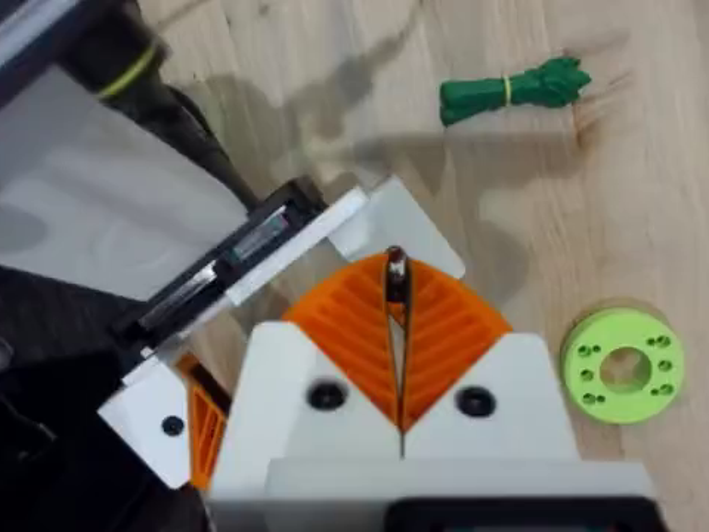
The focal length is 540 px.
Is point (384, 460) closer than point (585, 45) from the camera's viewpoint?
Yes

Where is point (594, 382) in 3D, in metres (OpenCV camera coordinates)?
(0.182, 0.088, 0.400)

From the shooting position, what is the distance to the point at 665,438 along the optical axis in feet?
1.391

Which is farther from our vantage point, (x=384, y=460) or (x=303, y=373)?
(x=303, y=373)

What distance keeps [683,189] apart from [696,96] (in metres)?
0.066

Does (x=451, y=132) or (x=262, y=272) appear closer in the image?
(x=262, y=272)

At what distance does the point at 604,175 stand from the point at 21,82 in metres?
0.373

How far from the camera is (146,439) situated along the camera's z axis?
257mm

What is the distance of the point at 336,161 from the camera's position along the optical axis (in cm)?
40.5

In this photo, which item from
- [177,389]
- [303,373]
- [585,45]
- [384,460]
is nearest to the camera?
[384,460]

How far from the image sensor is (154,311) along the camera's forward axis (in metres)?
0.232

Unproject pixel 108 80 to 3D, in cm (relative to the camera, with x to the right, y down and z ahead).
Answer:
(-5.3, -4.0, 12.0)

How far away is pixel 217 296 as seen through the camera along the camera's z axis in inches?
9.31

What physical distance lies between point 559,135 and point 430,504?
34.2 centimetres

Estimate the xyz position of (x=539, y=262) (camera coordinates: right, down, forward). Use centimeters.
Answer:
(14.2, -0.3, 40.5)

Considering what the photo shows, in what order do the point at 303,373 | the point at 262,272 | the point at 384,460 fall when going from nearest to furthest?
the point at 384,460 < the point at 303,373 < the point at 262,272

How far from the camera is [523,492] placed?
0.103 m

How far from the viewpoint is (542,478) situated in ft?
0.349

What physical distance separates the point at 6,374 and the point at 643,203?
1594 mm

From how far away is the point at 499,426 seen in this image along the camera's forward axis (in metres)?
0.129

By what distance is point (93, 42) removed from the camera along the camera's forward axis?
11.4cm

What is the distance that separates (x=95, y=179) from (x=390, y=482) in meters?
0.123

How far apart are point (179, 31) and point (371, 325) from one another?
324 millimetres
